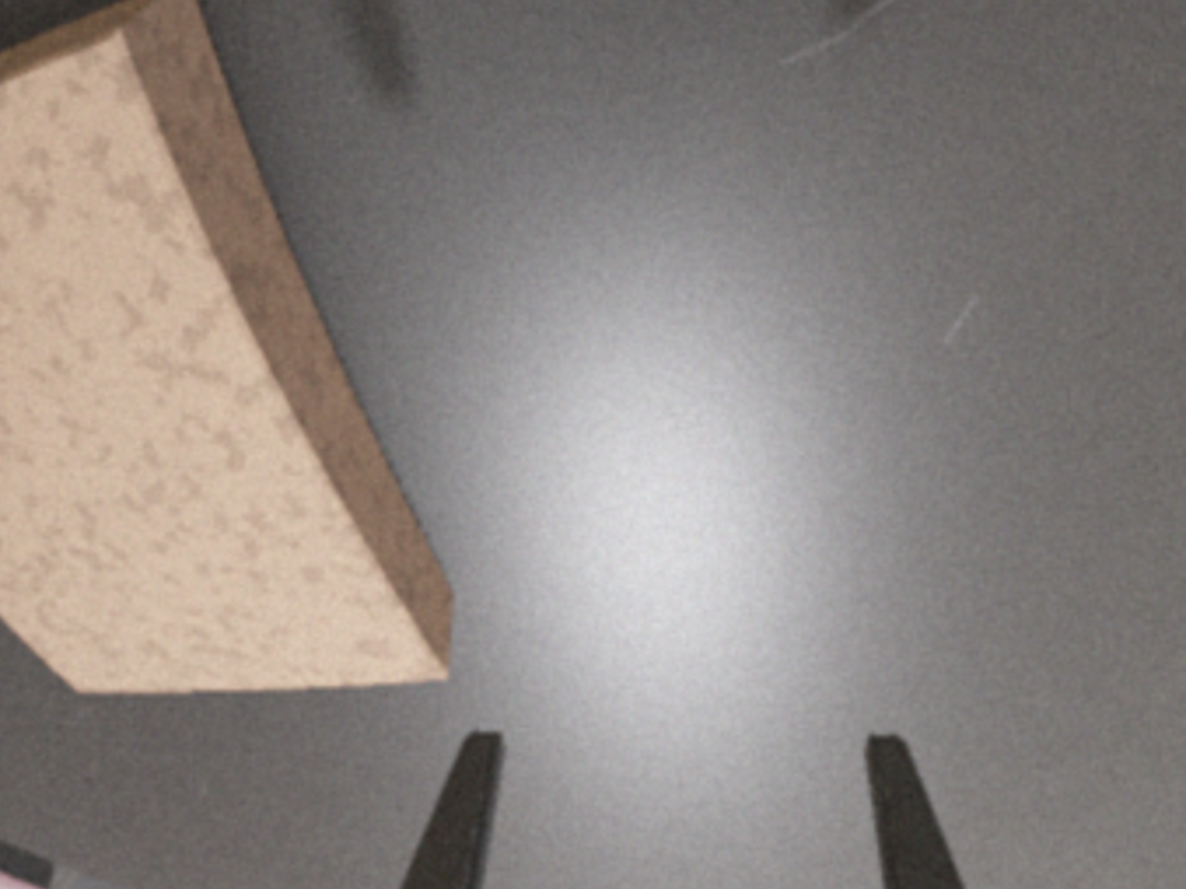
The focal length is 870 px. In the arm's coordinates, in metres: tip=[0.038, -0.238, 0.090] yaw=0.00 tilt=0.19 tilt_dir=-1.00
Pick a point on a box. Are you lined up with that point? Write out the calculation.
Box: at (106, 369)
Where the gripper would land: (654, 450)
Gap right in the picture ≈ -0.078 m
Gap up in the picture ≈ 0.044 m
Picture right, in the arm's axes = (cos(yaw), sin(yaw)) = (cos(0.00), sin(0.00)) = (1.000, 0.000)
Picture up, in the arm's axes = (-sin(yaw), cos(yaw)) = (0.000, 1.000)
Move = gap right · picture right + gap up · picture up = -0.078 · (1.000, 0.000) + 0.044 · (0.000, 1.000) = (-0.078, 0.044) m
Target = tip + move = (0.038, -0.238) + (-0.078, 0.044) = (-0.040, -0.194) m
Distance to move = √((-0.078)² + 0.044²) = 0.090 m
Lined up (within 0.02 m)? 0.090 ≥ 0.02, so no
